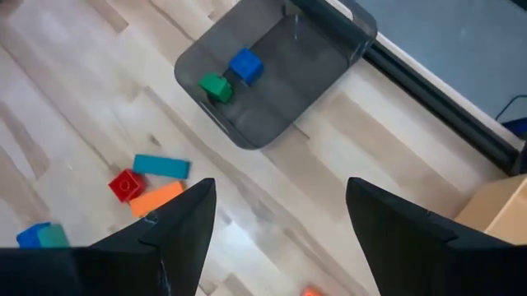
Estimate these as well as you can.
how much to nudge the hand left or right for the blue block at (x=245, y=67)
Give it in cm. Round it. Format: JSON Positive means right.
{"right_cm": -3}
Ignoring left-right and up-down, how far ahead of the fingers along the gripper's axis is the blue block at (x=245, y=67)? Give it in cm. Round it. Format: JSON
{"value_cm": 26}
